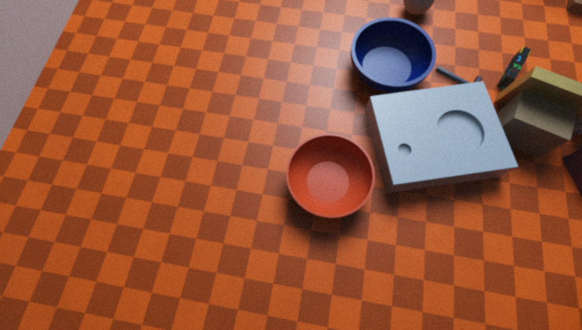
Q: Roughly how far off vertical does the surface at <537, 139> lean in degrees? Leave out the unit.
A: 0
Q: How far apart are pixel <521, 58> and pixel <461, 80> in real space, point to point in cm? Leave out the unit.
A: 7.8
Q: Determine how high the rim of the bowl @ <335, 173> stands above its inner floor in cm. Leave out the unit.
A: 2.9
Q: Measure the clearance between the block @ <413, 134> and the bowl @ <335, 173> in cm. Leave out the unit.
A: 1.6
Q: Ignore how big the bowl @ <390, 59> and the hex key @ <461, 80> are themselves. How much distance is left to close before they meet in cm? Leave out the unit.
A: 2.1
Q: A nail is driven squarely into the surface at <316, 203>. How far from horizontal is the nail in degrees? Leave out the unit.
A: 57
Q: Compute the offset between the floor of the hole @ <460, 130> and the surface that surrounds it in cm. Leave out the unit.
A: 0.7
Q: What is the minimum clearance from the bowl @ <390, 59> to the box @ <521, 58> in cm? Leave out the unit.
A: 9.4
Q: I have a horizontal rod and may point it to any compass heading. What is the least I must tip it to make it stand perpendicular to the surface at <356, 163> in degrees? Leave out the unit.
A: 45
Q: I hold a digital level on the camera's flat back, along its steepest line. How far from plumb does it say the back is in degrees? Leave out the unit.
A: 70
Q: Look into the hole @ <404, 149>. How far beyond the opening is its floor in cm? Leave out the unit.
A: 0.5
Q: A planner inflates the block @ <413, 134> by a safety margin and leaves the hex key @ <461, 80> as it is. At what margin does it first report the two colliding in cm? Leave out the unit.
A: 0.9
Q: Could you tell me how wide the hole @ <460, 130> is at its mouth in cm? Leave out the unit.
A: 5.5
